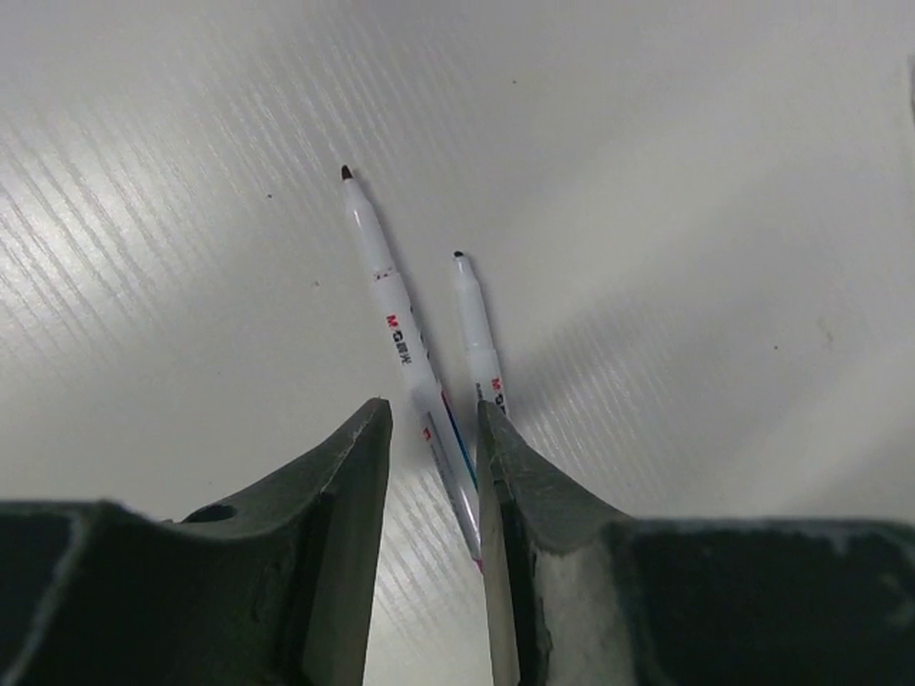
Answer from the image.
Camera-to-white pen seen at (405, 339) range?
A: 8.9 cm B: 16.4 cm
B

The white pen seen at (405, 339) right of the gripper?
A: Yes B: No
B

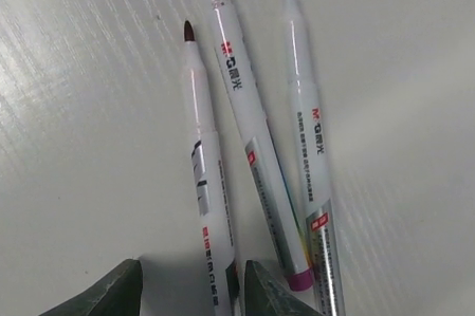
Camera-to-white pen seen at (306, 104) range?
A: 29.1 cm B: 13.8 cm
B

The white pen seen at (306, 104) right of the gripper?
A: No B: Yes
B

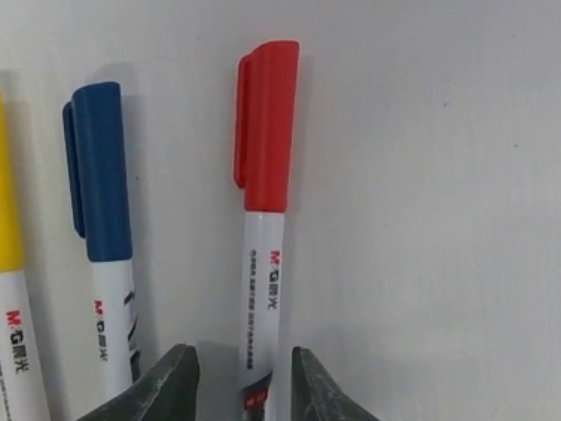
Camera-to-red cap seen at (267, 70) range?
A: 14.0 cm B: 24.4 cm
A

